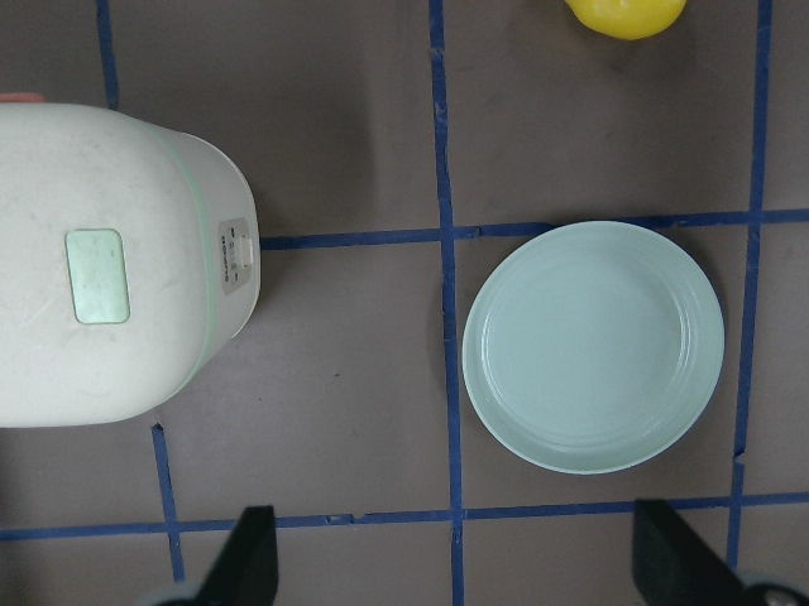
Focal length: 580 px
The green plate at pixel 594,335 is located 33 cm from the end effector's fingertips.
